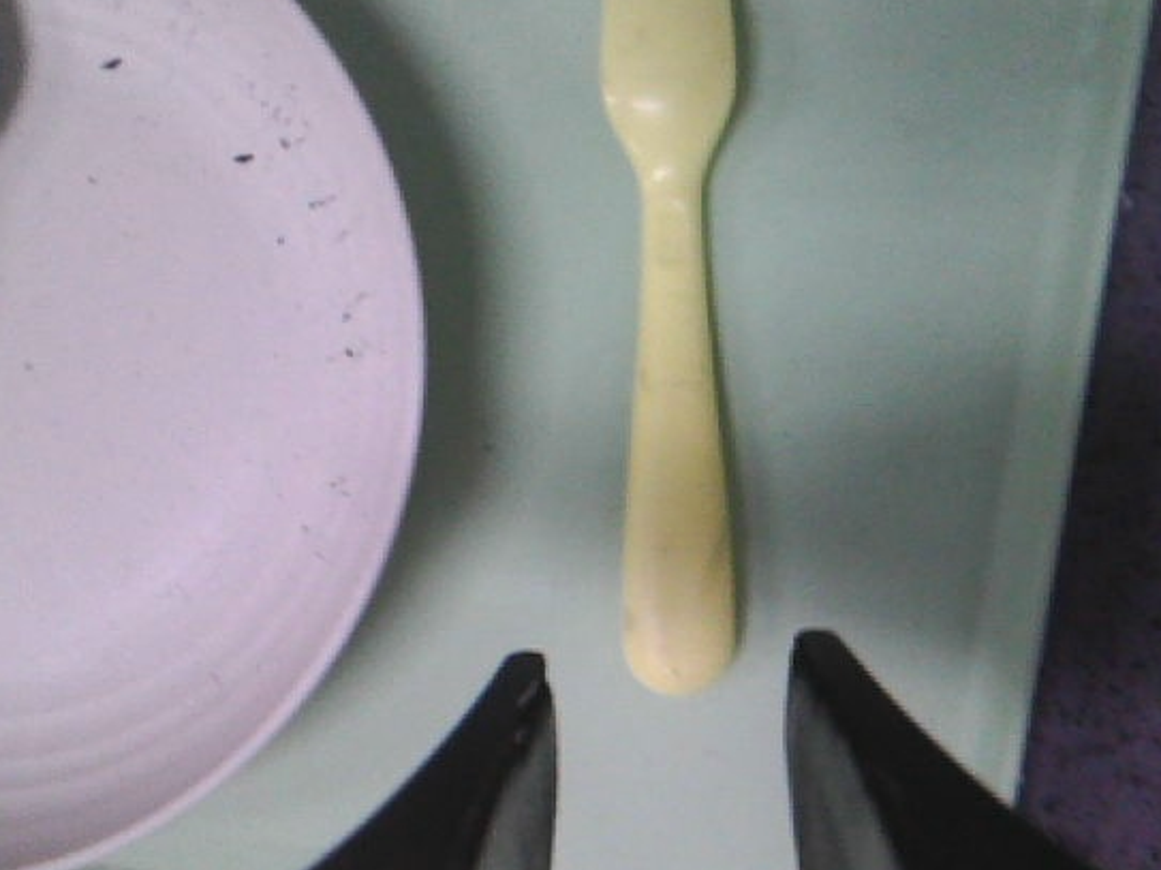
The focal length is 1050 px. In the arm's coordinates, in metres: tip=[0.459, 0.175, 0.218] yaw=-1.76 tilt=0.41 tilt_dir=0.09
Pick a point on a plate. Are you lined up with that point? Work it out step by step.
Plate: pixel (204, 358)
Where the gripper would land: (739, 614)
Gap right in the picture ≈ -0.105 m
Gap up in the picture ≈ 0.053 m
Picture right, in the arm's axes = (cos(yaw), sin(yaw)) = (cos(-1.76), sin(-1.76)) = (-0.188, -0.982)
Picture up, in the arm's axes = (-sin(yaw), cos(yaw)) = (0.982, -0.188)
Move = gap right × picture right + gap up × picture up = -0.105 × (-0.188, -0.982) + 0.053 × (0.982, -0.188) = (0.072, 0.093) m
Goal = tip + move = (0.459, 0.175) + (0.072, 0.093) = (0.531, 0.268) m
Length of the move = √(0.072² + 0.093²) = 0.118 m
Lined up (within 0.02 m)? 0.118 ≥ 0.02, so no
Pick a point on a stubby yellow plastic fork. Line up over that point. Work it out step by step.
Stubby yellow plastic fork: pixel (670, 75)
Where the gripper would land: (739, 614)
Gap right in the picture ≈ -0.010 m
Gap up in the picture ≈ 0.104 m
Picture right, in the arm's axes = (cos(yaw), sin(yaw)) = (cos(-1.76), sin(-1.76)) = (-0.188, -0.982)
Picture up, in the arm's axes = (-sin(yaw), cos(yaw)) = (0.982, -0.188)
Move = gap right × picture right + gap up × picture up = -0.010 × (-0.188, -0.982) + 0.104 × (0.982, -0.188) = (0.104, -0.010) m
Goal = tip + move = (0.459, 0.175) + (0.104, -0.010) = (0.563, 0.165) m
Length of the move = √(0.104² + (-0.010)²) = 0.104 m
Already lined up (within 0.02 m)? 0.104 ≥ 0.02, so no
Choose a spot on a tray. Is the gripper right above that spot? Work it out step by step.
Tray: pixel (920, 161)
Where the gripper would land: (739, 614)
Gap right in the picture ≈ 0.037 m
Gap up in the picture ≈ 0.088 m
Picture right, in the arm's axes = (cos(yaw), sin(yaw)) = (cos(-1.76), sin(-1.76)) = (-0.188, -0.982)
Picture up, in the arm's axes = (-sin(yaw), cos(yaw)) = (0.982, -0.188)
Move = gap right × picture right + gap up × picture up = 0.037 × (-0.188, -0.982) + 0.088 × (0.982, -0.188) = (0.079, -0.053) m
Goal = tip + move = (0.459, 0.175) + (0.079, -0.053) = (0.538, 0.122) m
Length of the move = √(0.079² + (-0.053)²) = 0.095 m
Lined up (within 0.02 m)? 0.095 ≥ 0.02, so no
